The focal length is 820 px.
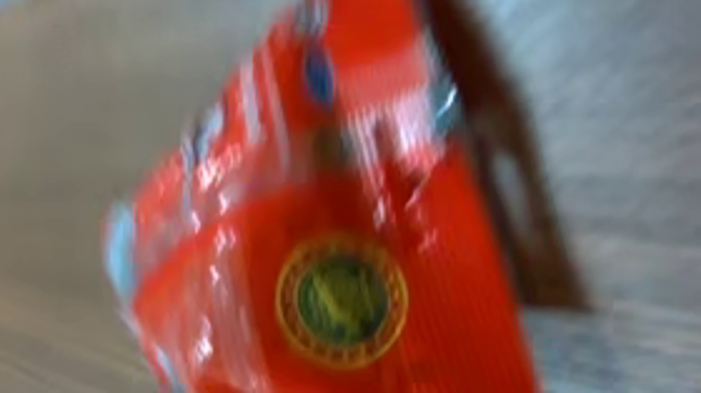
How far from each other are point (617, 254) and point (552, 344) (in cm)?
2.7

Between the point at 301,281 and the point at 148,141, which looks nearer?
the point at 301,281

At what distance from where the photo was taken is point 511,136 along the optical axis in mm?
189

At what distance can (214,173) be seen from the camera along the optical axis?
20.7 cm

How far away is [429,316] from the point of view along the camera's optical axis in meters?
0.18

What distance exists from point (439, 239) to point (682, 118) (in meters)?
0.05

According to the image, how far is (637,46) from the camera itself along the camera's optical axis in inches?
6.59

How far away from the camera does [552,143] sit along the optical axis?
0.599ft

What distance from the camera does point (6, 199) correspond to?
0.39 meters

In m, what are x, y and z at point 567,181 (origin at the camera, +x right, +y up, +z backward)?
(0.044, 0.003, -0.181)

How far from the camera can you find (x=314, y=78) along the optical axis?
195mm

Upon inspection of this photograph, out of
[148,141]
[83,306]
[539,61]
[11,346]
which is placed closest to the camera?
[539,61]

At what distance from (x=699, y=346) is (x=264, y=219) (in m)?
0.09

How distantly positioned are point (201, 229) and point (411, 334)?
0.203 ft

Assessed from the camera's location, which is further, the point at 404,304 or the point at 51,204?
the point at 51,204

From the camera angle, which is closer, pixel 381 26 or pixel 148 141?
pixel 381 26

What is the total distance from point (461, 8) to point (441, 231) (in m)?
0.05

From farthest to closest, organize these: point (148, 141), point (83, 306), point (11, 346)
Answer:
1. point (11, 346)
2. point (83, 306)
3. point (148, 141)

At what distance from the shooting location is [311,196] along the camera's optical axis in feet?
0.63

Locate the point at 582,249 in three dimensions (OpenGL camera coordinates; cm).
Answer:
(4.7, -1.1, -18.2)

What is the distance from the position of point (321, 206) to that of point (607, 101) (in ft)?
0.21

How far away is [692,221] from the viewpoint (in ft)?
0.55

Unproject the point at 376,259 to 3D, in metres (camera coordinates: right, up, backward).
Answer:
(0.005, -0.014, -0.186)
